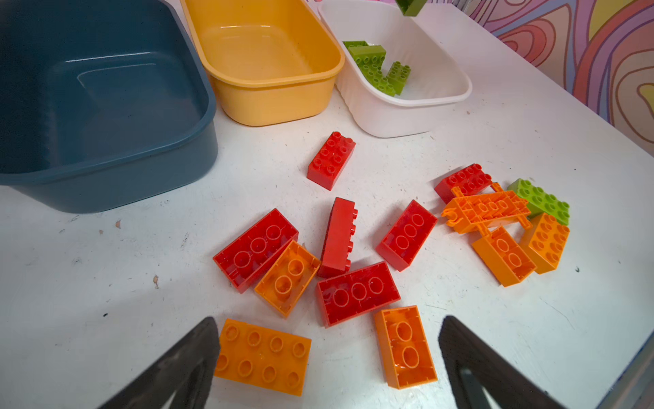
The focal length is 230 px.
Viewing this image upside down (turned, not mirrored), which side of the orange brick seen at column 409, row 369 is the studs-up brick seen at column 264, row 357 on, right or left?
1: left
2: right
2

If the image is revealed gradually from the bottom up, which of the orange brick seen at column 409, row 369 or the small green brick seen at column 543, row 203 appears last?
1: the small green brick
2: the orange brick
1

Were the orange brick seen at column 409, row 369 and the small green brick seen at column 543, row 203 swapped, would the camera then see the orange brick seen at column 409, row 369 to the right or left of the small green brick seen at column 543, row 203?
1: left
2: right
2

Turn this photo upside down. Is the gripper then to the left or right of the small green brick seen at column 543, row 203?
1: right
2: left
1

A rope from the camera is just long enough to reach the small green brick seen at column 543, row 203. Would it reach the studs-up brick seen at column 264, row 357 too?
1: yes
2: no
1

